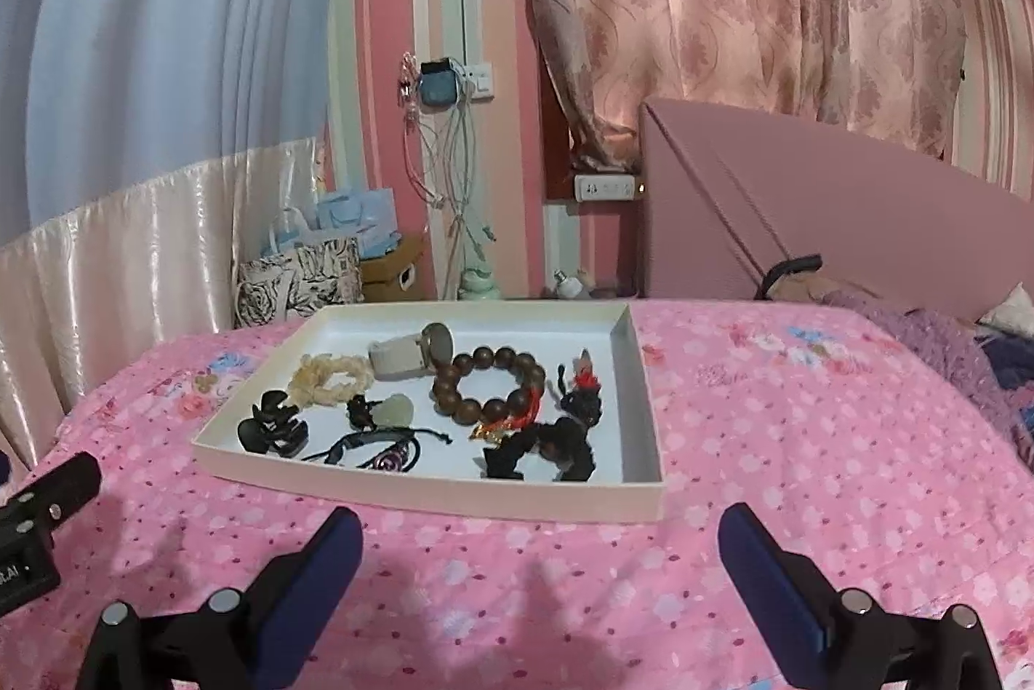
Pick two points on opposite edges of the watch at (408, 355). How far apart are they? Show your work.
True size ≈ 7.3 cm
Endpoints: (372, 368), (452, 340)
Apparent size = sqrt((452 - 372)^2 + (368 - 340)^2) = 85 px
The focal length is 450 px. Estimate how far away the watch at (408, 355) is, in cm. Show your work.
Distance from the camera = focal length * true size / apparent size = 450 * 7.3 / 85 = 38.6 cm
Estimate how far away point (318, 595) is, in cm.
7.9
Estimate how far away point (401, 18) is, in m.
0.77
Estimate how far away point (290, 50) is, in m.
0.70
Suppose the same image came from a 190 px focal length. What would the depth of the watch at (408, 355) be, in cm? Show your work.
Distance from the camera = focal length * true size / apparent size = 190 * 7.3 / 85 = 16.3 cm
